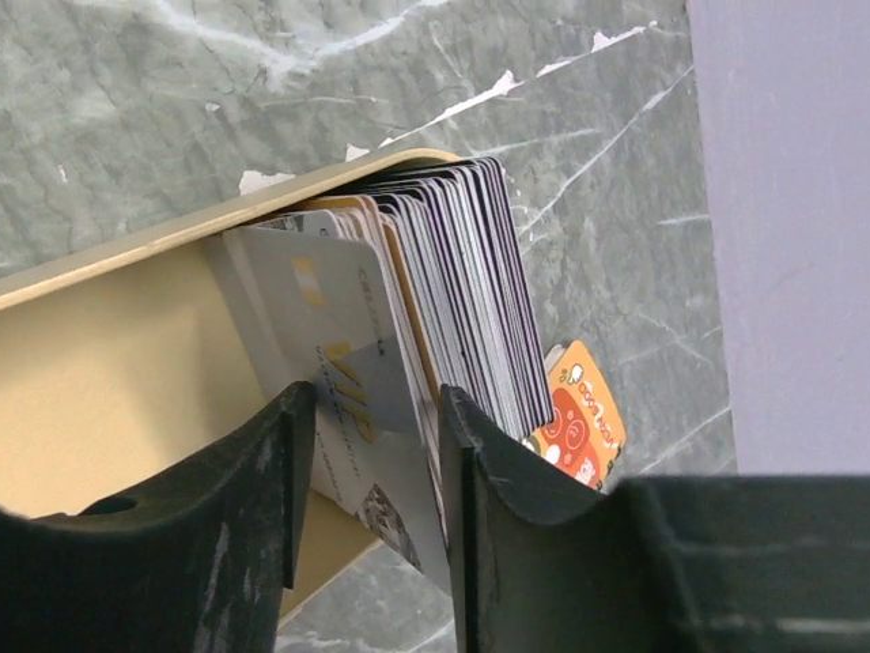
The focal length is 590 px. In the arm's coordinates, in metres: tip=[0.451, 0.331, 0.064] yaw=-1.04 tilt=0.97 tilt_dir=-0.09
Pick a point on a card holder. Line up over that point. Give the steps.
Card holder: at (18, 397)
Spot straight below the gripper: (276, 366)
Offset right in the image ~ -0.071 m
Offset up in the image ~ 0.002 m
Image right, in the arm's axes = (cos(yaw), sin(yaw)) = (cos(-1.04), sin(-1.04)) = (0.506, -0.862)
Image up, in the arm's axes = (-sin(yaw), cos(yaw)) = (0.862, 0.506)
Move = offset right * image right + offset up * image up = -0.071 * (0.506, -0.862) + 0.002 * (0.862, 0.506) = (-0.034, 0.062) m
Target = tip + move = (0.451, 0.331) + (-0.034, 0.062) = (0.417, 0.393) m
Length of the move = sqrt((-0.034)**2 + 0.062**2) = 0.071 m
Lined up before the move (within 0.02 m)? 0.071 >= 0.02, so no
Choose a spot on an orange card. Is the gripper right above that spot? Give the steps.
Orange card: at (578, 442)
Spot straight below the gripper: (276, 366)
Offset right in the image ~ 0.157 m
Offset up in the image ~ -0.057 m
Image right, in the arm's axes = (cos(yaw), sin(yaw)) = (cos(-1.04), sin(-1.04)) = (0.506, -0.862)
Image up, in the arm's axes = (-sin(yaw), cos(yaw)) = (0.862, 0.506)
Move = offset right * image right + offset up * image up = 0.157 * (0.506, -0.862) + (-0.057) * (0.862, 0.506) = (0.030, -0.164) m
Target = tip + move = (0.451, 0.331) + (0.030, -0.164) = (0.481, 0.167) m
Length of the move = sqrt(0.030**2 + (-0.164)**2) = 0.167 m
Lined up (within 0.02 m)? 0.167 >= 0.02, so no
